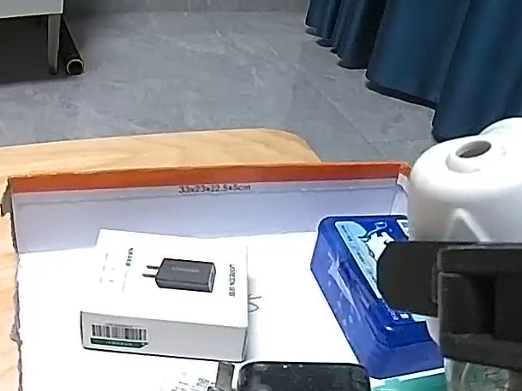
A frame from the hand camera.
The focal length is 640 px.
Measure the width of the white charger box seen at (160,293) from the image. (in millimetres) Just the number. 74
